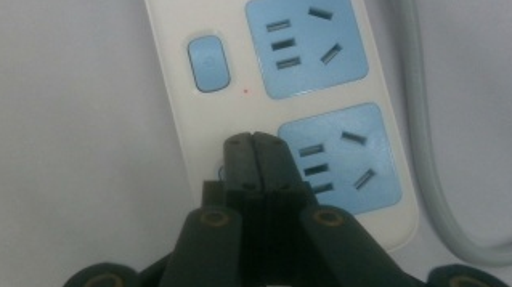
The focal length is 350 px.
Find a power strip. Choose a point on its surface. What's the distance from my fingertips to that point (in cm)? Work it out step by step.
Where the fingertips would meet: at (248, 158), depth ≈ 11.2 cm
Power strip: at (267, 52), depth ≈ 11.3 cm
Ahead = object depth - fingertip depth = 11.3 - 11.2 = 0.1 cm
Right of the fingertips ≈ 0.6 cm
Down from the fingertips ≈ -3.4 cm
Distance = √(ahead² + right² + down²) = √(0.1² + 0.6² + (-3.4)²) = 3.5 cm
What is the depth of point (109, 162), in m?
0.142
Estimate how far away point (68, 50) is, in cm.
14.3
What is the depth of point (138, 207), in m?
0.141
